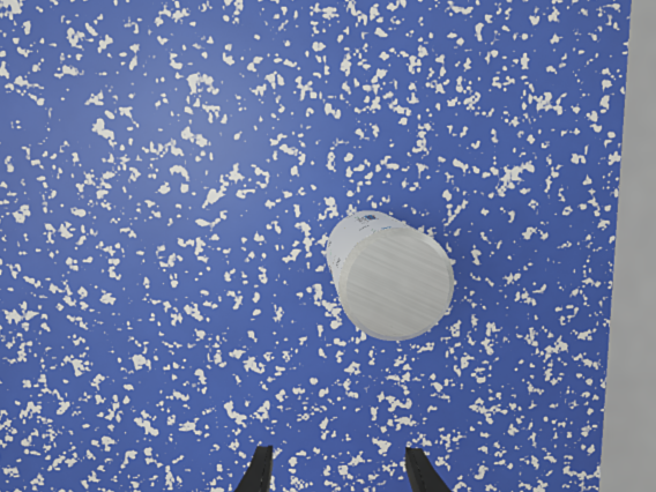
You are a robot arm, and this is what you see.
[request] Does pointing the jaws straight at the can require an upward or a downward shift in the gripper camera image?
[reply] up
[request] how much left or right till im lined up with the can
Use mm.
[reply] right 33
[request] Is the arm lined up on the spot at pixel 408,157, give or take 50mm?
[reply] no
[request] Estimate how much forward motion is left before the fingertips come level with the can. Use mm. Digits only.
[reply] 118
